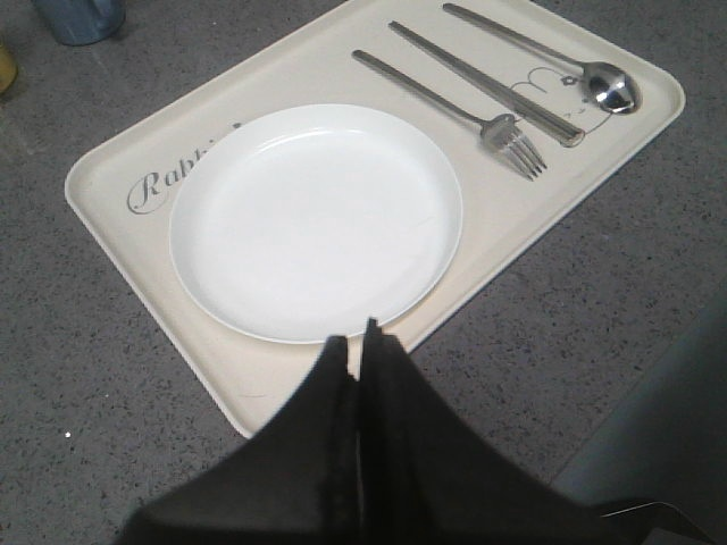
- To bring the round white plate at (316,221) to the fork at (503,139), is the motion to the right or to the left in the image?
- right
- With respect to the round white plate at (316,221), is the slim shiny silver metal utensil at (551,124) on the right or the left as seen in the photo?
- right
- right or left: where does the slim shiny silver metal utensil at (551,124) have to go to get to the tray at (122,186)?
- left
- Please state whether the spoon at (609,85) is down or up from the tray at (122,186) in the image frame.
- up
- Vertically in the image, from the spoon at (609,85) to the round white plate at (316,221): up or down?
- down
- From the camera's view, compared with the spoon at (609,85), is the round white plate at (316,221) right or left?
- left
